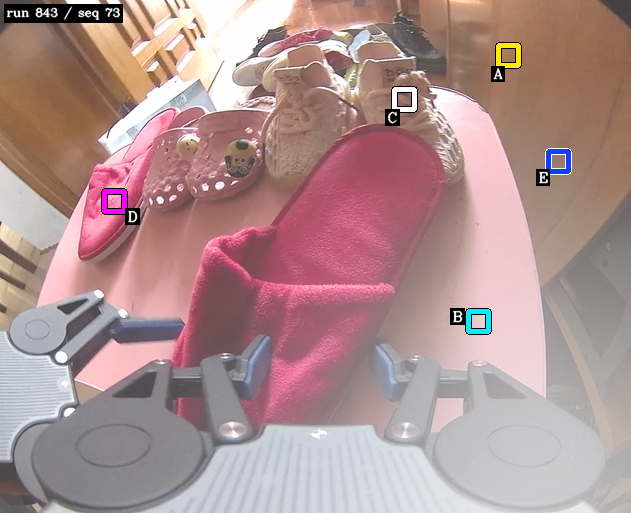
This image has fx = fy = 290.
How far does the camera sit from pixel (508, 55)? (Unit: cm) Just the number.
18.7
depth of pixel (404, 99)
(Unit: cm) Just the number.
17.5
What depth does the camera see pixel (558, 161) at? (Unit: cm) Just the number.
17.5
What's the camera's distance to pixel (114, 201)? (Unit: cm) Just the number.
27.5
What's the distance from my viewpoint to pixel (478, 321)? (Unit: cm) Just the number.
15.8
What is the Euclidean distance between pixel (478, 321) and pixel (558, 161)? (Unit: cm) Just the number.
16.6
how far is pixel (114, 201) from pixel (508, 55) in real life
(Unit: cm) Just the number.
45.9
